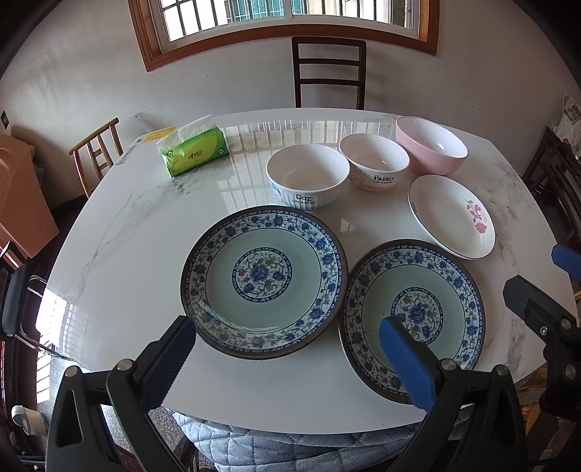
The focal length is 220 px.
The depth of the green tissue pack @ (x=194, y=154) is 39 cm.
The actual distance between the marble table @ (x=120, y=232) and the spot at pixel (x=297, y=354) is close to 39 cm.
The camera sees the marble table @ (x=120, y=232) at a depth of 34 cm.
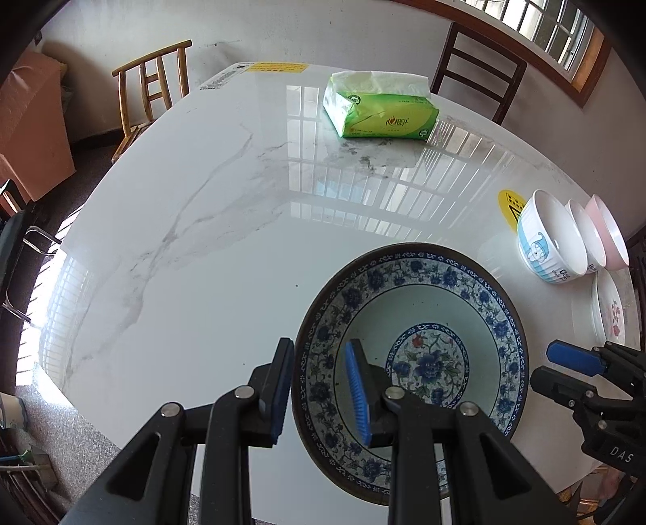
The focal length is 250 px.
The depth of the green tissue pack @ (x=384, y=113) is 24 cm.
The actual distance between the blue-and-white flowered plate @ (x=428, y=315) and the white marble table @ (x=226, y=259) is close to 17 cm.
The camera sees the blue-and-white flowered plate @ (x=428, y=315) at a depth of 18 cm.
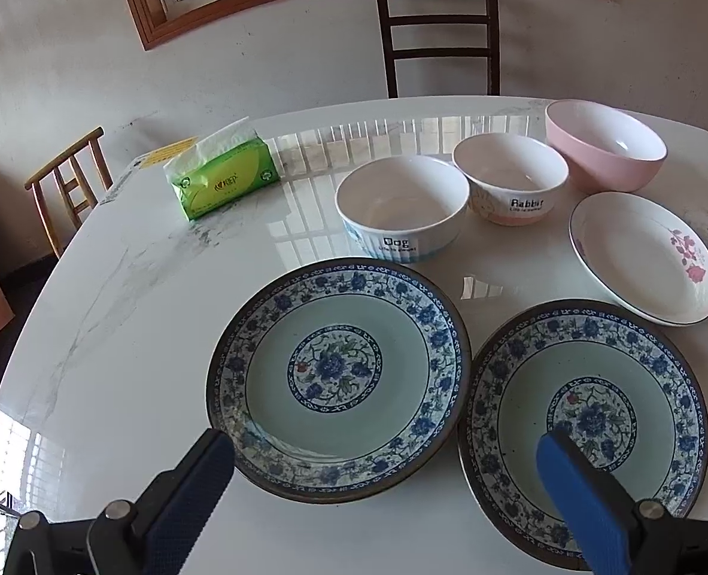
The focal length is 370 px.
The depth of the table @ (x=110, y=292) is 41 cm.
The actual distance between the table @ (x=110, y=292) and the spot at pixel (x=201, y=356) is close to 21 cm.
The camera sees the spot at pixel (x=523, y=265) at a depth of 31 cm.
